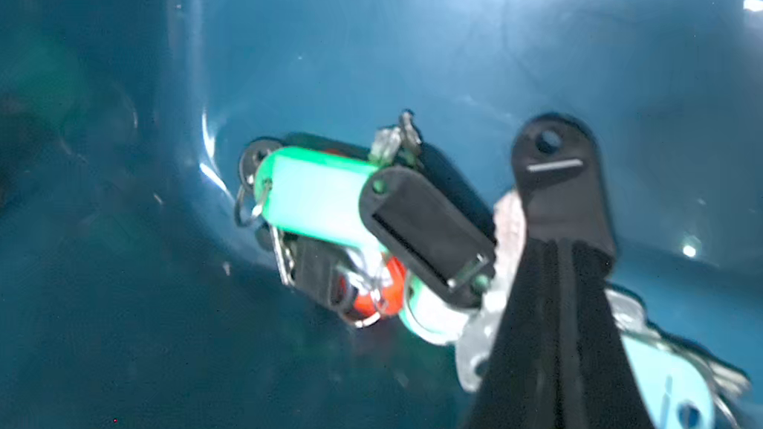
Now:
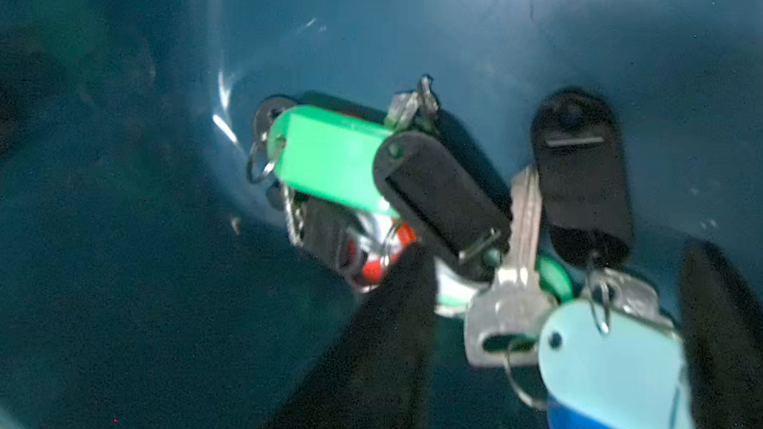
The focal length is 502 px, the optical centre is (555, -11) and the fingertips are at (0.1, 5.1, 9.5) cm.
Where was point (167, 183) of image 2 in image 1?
[156, 233]
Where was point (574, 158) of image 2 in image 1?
[554, 182]
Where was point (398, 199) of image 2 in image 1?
[385, 233]
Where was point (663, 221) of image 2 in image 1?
[645, 236]
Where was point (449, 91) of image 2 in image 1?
[430, 124]
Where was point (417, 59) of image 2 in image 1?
[397, 94]
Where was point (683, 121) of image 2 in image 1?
[660, 139]
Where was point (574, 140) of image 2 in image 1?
[554, 164]
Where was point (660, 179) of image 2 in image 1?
[640, 195]
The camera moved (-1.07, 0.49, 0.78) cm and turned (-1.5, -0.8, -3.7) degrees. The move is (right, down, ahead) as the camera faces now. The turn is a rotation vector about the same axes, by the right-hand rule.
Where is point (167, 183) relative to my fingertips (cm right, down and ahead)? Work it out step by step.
Match in image 1: (156, 233)
Lens distortion: small
Without the rotation = (156, 233) rotated by (1.5, 0.8, 3.7) degrees = (158, 189)
Parallax in x = 158 - 167 = -9 px, too small to triangulate
Depth by eye ≈ 13.7 cm
Right of the camera ≈ -10.6 cm
Down from the camera ≈ 5.0 cm
Offset = (right, down, depth) - fingertips = (-10.6, 5.0, 13.7) - (0.1, 5.1, 9.5) = (-10.7, -0.1, 4.2) cm
If I closed now, would that point be between the fingertips? no
